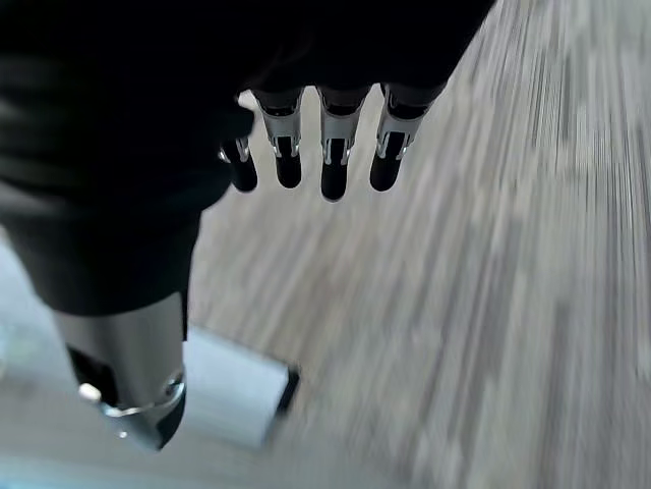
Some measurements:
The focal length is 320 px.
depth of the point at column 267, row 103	123 millimeters
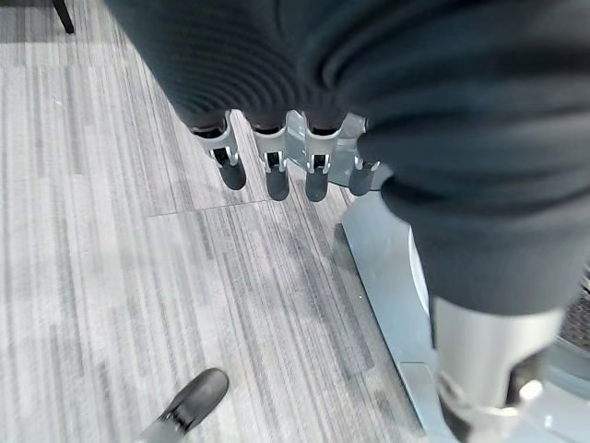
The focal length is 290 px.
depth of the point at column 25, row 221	587 millimeters
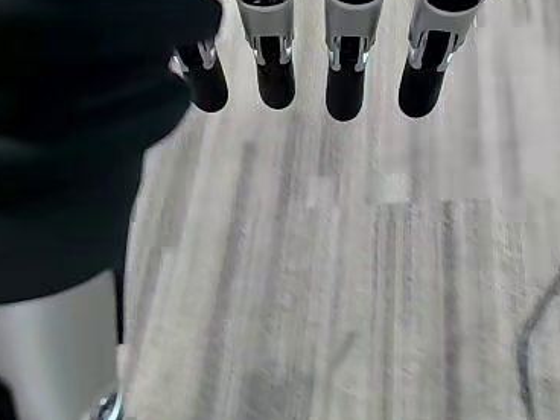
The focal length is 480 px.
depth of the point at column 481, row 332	499 millimeters
